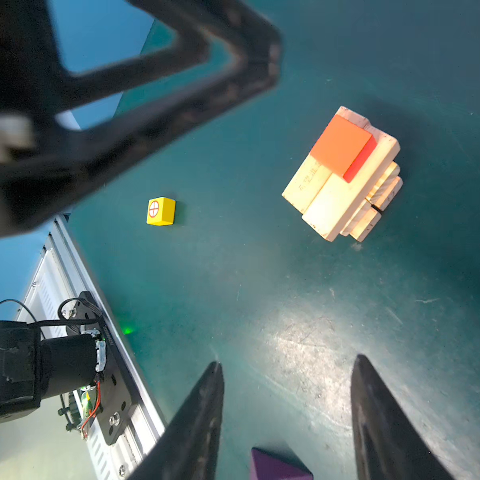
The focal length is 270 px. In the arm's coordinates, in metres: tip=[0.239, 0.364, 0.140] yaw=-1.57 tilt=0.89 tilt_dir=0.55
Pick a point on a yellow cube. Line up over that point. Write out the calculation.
Yellow cube: pixel (160, 215)
Going straight down, the gripper lands at: (365, 332)
Gap right in the picture ≈ -0.232 m
Gap up in the picture ≈ 0.114 m
Picture right, in the arm's axes = (cos(yaw), sin(yaw)) = (cos(-1.57), sin(-1.57)) = (0.001, -1.000)
Picture up, in the arm's axes = (-sin(yaw), cos(yaw)) = (1.000, 0.001)
Move = gap right × picture right + gap up × picture up = -0.232 × (0.001, -1.000) + 0.114 × (1.000, 0.001) = (0.114, 0.232) m
New position = tip + move = (0.239, 0.364) + (0.114, 0.232) = (0.353, 0.596) m
Distance to move = √(0.114² + 0.232²) = 0.258 m
Lined up to begin with (within 0.02 m)? 0.258 ≥ 0.02, so no
